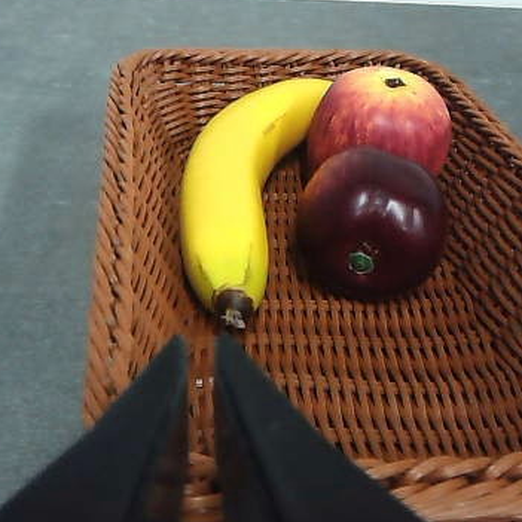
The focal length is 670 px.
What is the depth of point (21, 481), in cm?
22.7
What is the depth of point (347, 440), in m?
0.236
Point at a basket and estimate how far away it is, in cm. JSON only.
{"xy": [146, 281], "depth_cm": 24.3}
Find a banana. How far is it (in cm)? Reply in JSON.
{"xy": [228, 200], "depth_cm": 28.9}
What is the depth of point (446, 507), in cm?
16.2
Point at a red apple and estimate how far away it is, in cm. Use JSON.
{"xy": [382, 113], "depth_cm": 31.8}
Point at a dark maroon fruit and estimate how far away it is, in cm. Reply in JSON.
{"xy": [371, 222], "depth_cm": 27.2}
